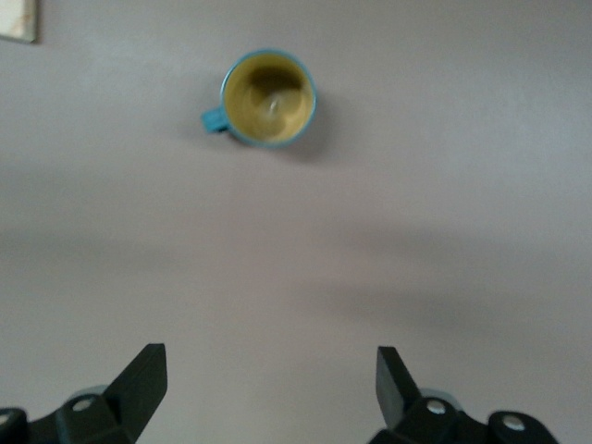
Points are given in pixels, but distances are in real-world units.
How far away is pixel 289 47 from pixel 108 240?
31.0 centimetres

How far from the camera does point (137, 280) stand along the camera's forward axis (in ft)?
1.464

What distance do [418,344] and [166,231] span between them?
35.4 centimetres

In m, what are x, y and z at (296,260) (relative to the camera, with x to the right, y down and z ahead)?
(-0.002, 0.045, 0.442)

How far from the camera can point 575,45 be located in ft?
1.282

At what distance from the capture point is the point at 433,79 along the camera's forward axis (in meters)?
0.397

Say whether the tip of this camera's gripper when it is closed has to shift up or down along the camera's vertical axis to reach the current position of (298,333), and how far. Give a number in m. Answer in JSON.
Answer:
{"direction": "down", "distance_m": 0.083}

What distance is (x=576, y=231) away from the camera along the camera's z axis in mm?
437

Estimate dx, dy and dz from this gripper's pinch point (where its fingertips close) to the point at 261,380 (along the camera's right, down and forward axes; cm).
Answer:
(-3.9, 15.1, 31.5)

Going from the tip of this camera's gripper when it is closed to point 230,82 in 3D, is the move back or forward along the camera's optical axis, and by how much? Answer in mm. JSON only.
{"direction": "forward", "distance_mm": 160}

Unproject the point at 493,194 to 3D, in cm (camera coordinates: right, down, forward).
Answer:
(23.4, -3.4, 42.6)

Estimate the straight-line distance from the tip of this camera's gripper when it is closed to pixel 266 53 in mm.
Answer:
258

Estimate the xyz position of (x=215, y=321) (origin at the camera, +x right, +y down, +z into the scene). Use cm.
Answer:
(-10.6, 12.6, 45.9)

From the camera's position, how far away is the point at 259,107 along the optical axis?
1.317 feet

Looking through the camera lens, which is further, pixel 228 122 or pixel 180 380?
pixel 180 380

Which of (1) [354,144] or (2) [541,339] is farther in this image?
(2) [541,339]

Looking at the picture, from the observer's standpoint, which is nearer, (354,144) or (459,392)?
(354,144)

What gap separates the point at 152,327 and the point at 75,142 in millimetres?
243

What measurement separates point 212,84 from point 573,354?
57.4 centimetres

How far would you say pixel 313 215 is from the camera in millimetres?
430

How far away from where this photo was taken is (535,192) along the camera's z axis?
42.6 cm

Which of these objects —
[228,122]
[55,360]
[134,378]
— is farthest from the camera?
[55,360]

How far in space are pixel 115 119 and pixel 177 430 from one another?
1.374 ft

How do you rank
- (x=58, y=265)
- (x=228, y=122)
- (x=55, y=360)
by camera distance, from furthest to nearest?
(x=55, y=360)
(x=58, y=265)
(x=228, y=122)

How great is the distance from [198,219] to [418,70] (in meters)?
0.304

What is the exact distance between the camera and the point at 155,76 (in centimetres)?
39.4

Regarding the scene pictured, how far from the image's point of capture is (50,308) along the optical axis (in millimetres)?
453
